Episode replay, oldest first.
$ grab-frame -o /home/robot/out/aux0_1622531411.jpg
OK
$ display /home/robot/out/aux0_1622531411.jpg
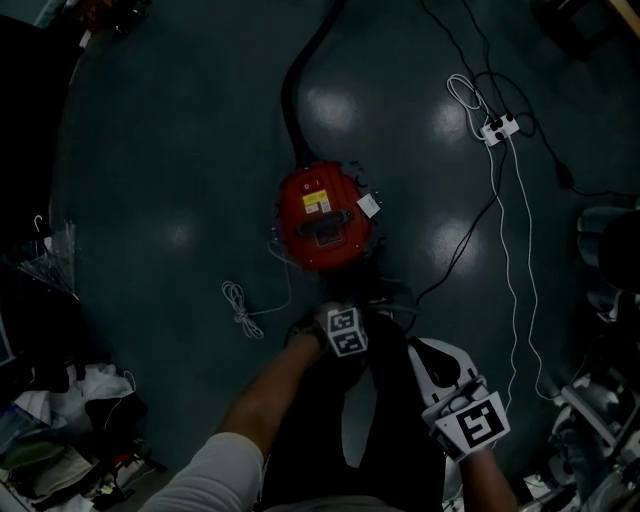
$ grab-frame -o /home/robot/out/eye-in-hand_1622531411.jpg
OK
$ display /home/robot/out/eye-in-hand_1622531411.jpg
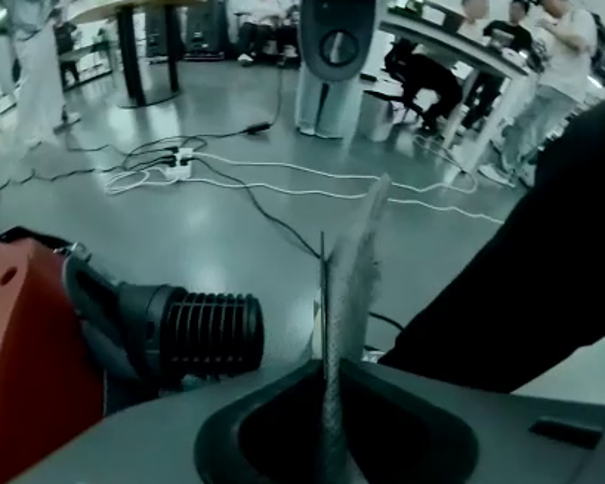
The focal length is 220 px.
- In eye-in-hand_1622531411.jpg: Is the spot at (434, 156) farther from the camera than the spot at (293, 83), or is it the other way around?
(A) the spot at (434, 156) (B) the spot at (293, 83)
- (B)
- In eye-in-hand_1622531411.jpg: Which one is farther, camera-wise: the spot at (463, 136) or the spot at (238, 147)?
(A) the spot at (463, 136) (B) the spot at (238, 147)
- (A)
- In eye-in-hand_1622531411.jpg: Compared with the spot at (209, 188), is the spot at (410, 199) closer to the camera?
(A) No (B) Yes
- (A)
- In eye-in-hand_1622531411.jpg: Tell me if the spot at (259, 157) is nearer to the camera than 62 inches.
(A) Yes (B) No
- (A)
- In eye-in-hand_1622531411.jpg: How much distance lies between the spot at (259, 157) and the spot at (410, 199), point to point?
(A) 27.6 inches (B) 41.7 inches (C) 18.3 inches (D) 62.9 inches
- (A)
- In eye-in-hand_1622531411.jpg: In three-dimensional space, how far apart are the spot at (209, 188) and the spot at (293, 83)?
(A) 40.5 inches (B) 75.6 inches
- (B)
